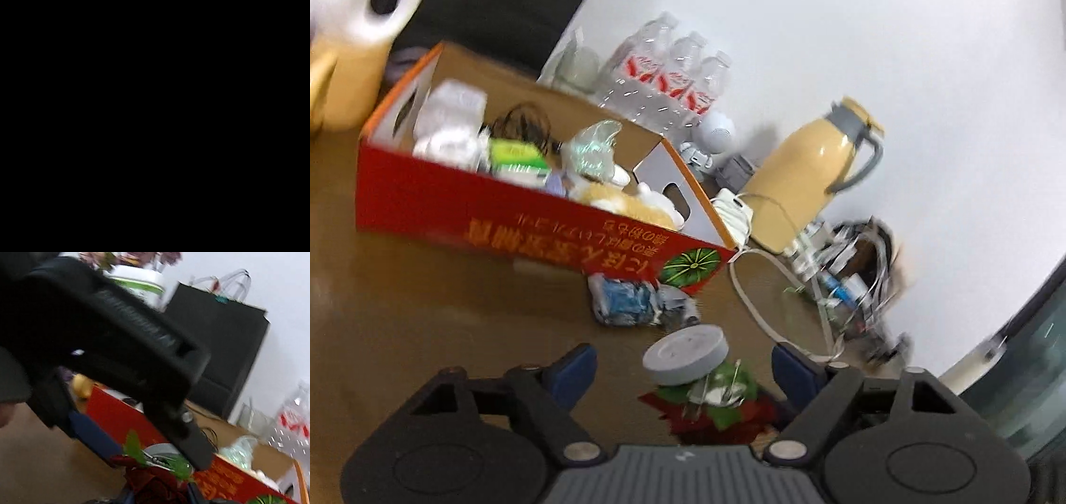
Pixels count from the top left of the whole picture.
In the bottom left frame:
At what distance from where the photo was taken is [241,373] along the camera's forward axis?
22.50 inches

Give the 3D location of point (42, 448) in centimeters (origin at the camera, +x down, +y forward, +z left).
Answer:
(8.1, 29.2, 13.9)

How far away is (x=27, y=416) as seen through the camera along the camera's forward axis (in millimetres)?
354

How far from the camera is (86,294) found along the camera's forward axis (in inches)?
3.72

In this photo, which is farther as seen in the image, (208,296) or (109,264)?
(109,264)

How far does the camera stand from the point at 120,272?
0.507 metres

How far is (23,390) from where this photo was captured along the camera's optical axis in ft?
0.388

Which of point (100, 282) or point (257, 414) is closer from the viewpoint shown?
point (100, 282)

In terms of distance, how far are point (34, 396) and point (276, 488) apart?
33.5cm

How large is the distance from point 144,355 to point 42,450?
0.802 feet

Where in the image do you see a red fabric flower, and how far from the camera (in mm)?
(157,495), 118 mm

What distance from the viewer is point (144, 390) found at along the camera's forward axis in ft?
0.418

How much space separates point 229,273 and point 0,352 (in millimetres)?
723

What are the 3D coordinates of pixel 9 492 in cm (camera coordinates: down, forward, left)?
(9.8, 19.7, 13.6)

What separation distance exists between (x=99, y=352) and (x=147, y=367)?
0.022 meters

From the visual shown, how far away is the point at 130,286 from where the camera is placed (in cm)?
50.0

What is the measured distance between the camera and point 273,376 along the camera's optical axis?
0.635 meters

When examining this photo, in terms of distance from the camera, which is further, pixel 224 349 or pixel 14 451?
pixel 224 349
